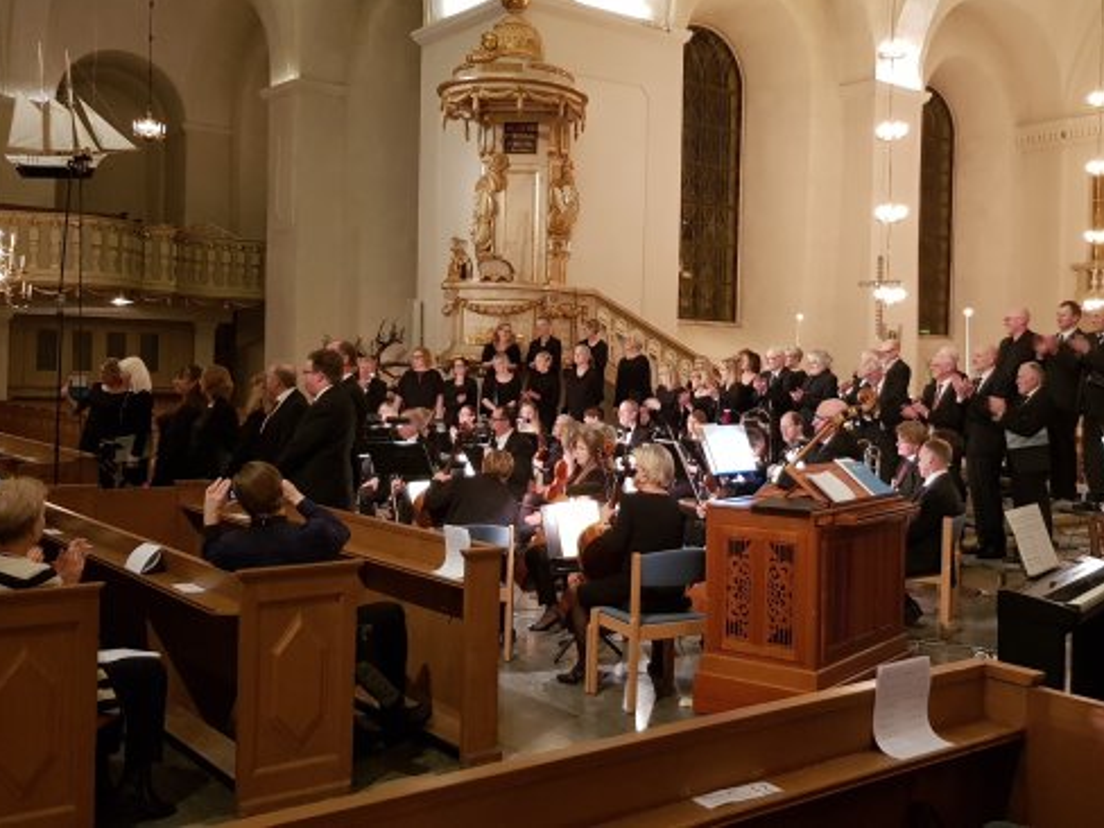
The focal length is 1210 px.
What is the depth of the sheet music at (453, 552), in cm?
524.2
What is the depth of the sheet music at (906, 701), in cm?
299.0
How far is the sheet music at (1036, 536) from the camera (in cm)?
497.7
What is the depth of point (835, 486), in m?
5.262
